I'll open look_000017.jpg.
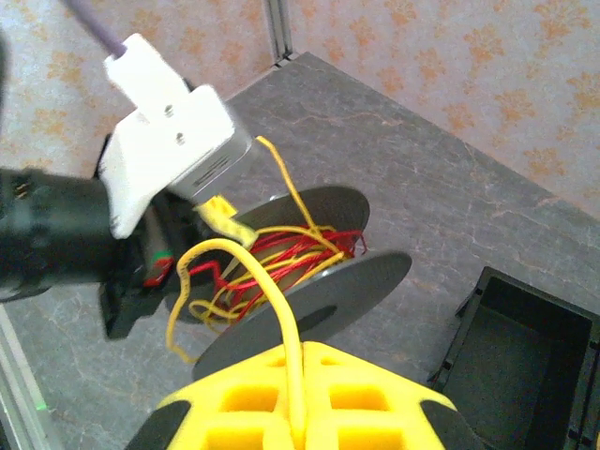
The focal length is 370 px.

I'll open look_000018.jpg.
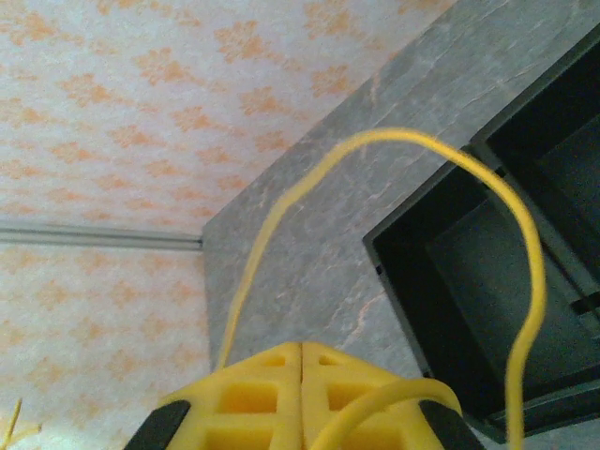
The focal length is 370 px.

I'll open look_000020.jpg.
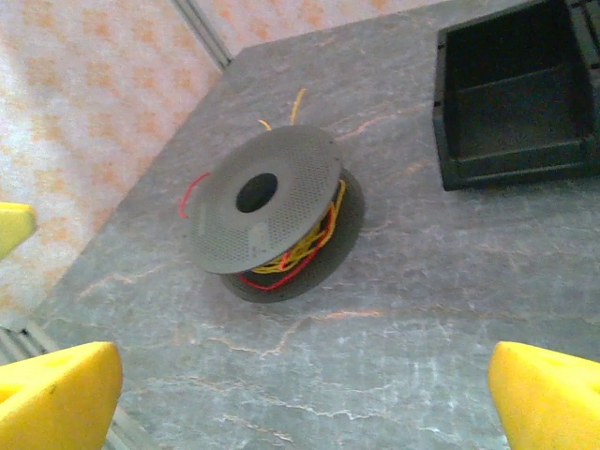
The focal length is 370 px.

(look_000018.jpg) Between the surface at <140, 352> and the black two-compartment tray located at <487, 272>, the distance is 70.1 cm.
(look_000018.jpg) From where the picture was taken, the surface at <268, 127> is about 52.8 cm away.
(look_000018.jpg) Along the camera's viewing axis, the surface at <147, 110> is 45.9 cm out.
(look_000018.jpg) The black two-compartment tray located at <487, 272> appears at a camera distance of 31.1 cm.
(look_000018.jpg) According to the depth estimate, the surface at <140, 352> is 75.2 cm from the camera.
